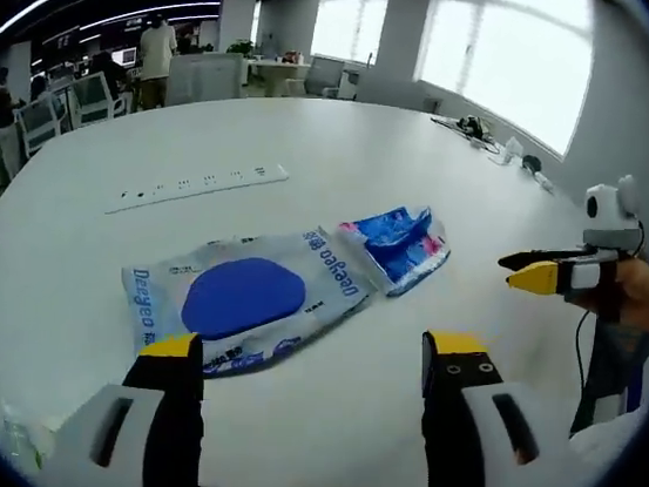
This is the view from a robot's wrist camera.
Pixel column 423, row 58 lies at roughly 1.95 m from the camera.
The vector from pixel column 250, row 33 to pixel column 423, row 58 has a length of 4.13 m.
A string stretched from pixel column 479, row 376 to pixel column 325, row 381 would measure 0.13 m.
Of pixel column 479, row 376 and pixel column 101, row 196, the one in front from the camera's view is pixel column 479, row 376.
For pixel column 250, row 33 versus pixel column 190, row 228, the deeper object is pixel column 250, row 33.
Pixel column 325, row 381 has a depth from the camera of 0.17 m.
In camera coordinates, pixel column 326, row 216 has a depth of 0.33 m.
